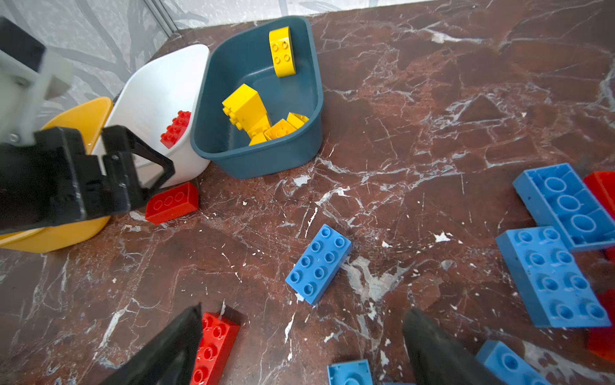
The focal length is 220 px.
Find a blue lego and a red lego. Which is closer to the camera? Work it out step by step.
Blue lego: pixel (310, 277), depth ≈ 19.6 cm
Red lego: pixel (176, 202), depth ≈ 28.1 cm
Depths: 19.6 < 28.1
Closer: blue lego
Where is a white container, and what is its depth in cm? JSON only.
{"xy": [161, 91], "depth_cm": 42.1}
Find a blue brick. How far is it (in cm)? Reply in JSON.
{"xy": [554, 189], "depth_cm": 18.0}
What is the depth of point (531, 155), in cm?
21.4
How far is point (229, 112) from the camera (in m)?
0.274
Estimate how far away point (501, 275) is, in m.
0.177
